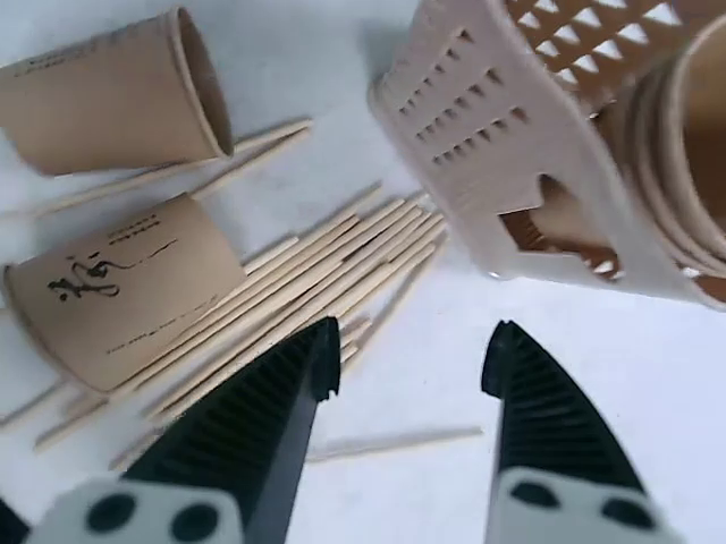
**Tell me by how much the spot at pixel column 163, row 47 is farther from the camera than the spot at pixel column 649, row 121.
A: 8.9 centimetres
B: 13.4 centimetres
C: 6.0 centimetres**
C: 6.0 centimetres

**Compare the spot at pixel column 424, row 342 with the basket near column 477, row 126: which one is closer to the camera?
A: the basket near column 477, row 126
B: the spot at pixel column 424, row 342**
A: the basket near column 477, row 126

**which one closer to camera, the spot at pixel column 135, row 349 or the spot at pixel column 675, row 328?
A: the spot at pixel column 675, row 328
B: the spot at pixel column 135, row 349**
B: the spot at pixel column 135, row 349

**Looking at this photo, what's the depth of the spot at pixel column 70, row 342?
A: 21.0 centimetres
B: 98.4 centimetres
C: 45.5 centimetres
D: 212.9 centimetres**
A: 21.0 centimetres

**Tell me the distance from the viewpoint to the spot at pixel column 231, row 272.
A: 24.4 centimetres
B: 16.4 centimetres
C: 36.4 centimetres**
A: 24.4 centimetres

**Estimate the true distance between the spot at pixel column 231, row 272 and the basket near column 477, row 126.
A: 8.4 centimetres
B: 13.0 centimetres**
B: 13.0 centimetres

